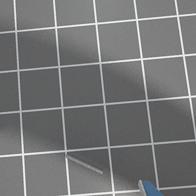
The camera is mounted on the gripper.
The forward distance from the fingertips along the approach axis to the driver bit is 65 mm.
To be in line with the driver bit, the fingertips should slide 21 mm right.
